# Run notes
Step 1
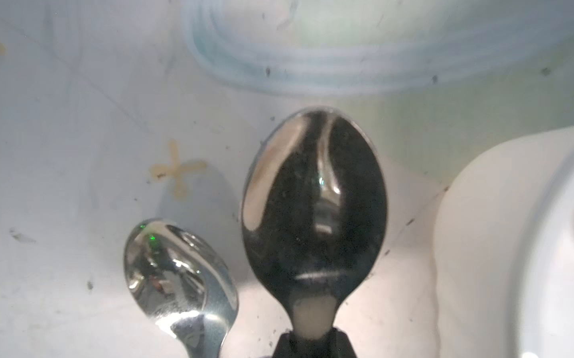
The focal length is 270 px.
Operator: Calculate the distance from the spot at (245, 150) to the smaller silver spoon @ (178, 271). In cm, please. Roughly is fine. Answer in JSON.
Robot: {"value_cm": 5}
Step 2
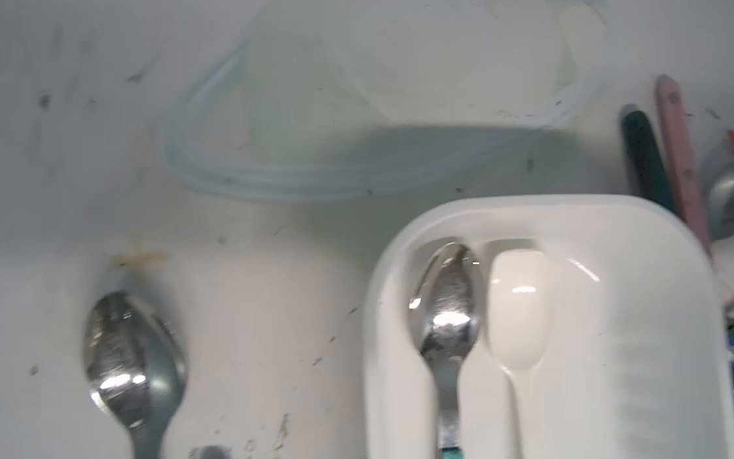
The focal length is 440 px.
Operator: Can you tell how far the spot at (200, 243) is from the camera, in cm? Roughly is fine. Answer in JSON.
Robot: {"value_cm": 23}
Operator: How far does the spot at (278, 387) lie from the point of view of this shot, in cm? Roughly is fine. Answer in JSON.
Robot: {"value_cm": 23}
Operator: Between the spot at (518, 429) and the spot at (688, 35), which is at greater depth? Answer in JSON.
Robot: {"value": "spot at (688, 35)"}
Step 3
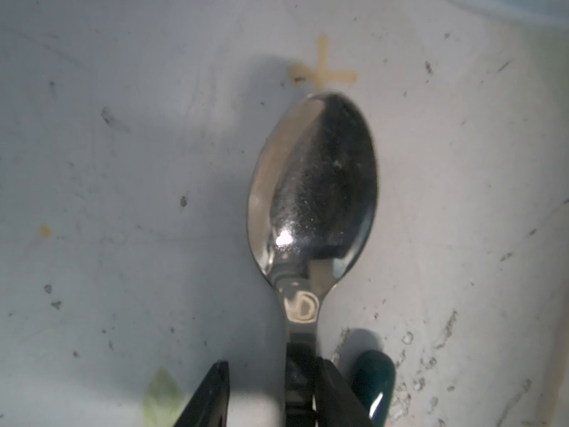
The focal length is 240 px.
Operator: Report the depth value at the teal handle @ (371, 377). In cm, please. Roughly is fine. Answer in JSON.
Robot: {"value_cm": 9}
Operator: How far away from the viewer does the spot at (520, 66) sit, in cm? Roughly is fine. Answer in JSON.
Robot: {"value_cm": 9}
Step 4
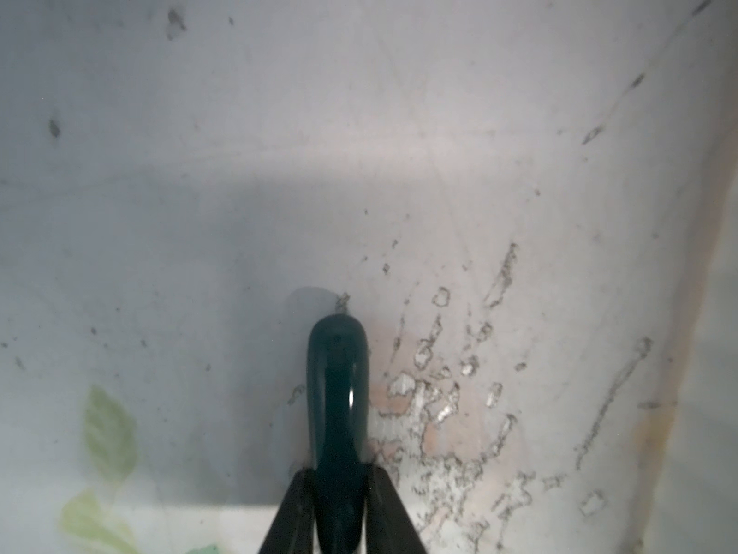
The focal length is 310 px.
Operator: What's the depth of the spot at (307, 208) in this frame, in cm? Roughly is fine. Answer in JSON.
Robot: {"value_cm": 8}
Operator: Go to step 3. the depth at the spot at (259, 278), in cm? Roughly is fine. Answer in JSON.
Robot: {"value_cm": 9}
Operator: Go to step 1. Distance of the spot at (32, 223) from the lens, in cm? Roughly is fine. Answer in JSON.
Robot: {"value_cm": 13}
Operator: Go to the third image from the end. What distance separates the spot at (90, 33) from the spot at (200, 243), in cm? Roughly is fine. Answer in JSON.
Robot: {"value_cm": 11}
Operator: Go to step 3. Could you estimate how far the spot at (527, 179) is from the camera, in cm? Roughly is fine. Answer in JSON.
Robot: {"value_cm": 10}
